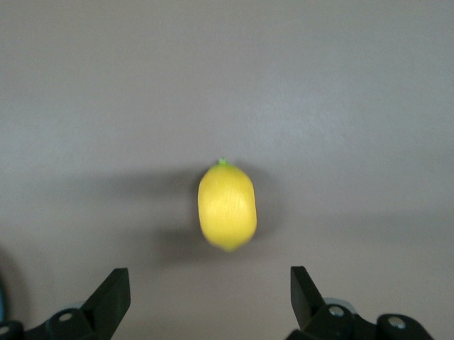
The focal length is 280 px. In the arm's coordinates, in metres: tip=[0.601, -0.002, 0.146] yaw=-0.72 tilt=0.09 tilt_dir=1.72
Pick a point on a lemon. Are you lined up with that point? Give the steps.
Lemon: pixel (228, 212)
Where the gripper would land: (222, 231)
Offset right in the image ≈ 0.005 m
Offset up in the image ≈ 0.017 m
Image right, in the arm's axes = (cos(yaw), sin(yaw)) = (cos(-0.72), sin(-0.72)) = (0.752, -0.659)
Image up, in the arm's axes = (-sin(yaw), cos(yaw)) = (0.659, 0.752)
Move = offset right · image right + offset up · image up = 0.005 · (0.752, -0.659) + 0.017 · (0.659, 0.752) = (0.015, 0.009) m
New position = tip + move = (0.601, -0.002) + (0.015, 0.009) = (0.616, 0.007) m
Length of the move = √(0.015² + 0.009²) = 0.017 m
Lined up (within 0.02 m)? 0.017 < 0.02, so yes
